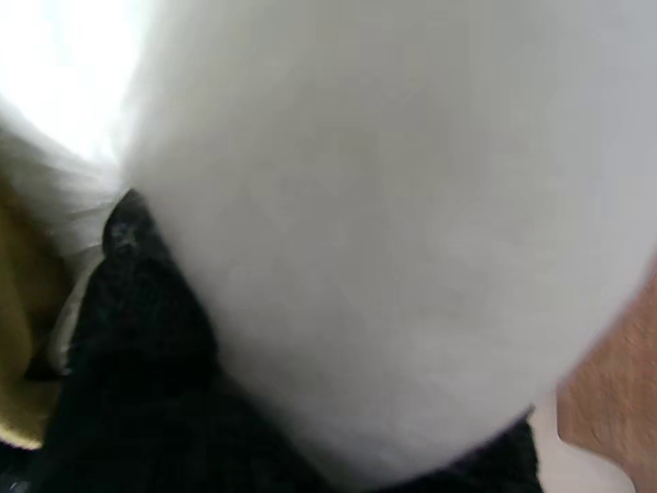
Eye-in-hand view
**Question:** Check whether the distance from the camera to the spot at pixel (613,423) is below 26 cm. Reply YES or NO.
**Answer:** NO.

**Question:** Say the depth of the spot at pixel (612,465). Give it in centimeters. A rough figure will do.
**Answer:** That's 33 cm.

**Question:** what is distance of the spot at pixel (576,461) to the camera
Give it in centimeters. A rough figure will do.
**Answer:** It's 35 cm away.

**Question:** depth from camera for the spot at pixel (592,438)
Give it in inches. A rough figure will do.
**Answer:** That's 14 in.

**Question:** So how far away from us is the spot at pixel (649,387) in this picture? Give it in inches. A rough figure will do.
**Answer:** Close to 13 in.

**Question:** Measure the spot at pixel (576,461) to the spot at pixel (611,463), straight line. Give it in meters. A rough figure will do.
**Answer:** Roughly 0.03 m in a straight line.

